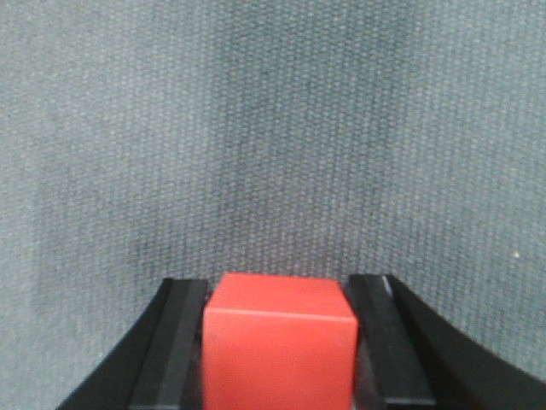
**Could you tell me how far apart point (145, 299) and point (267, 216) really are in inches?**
1.9 inches.

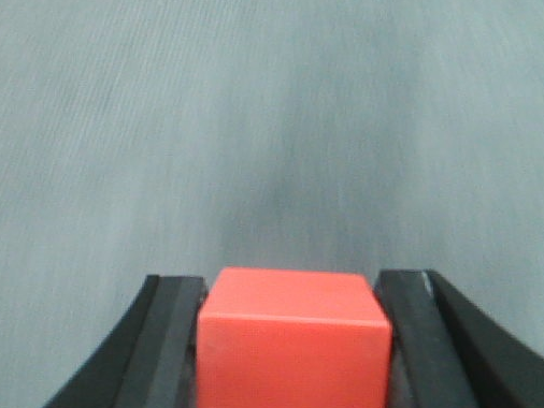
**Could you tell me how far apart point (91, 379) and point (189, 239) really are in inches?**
6.1 inches.

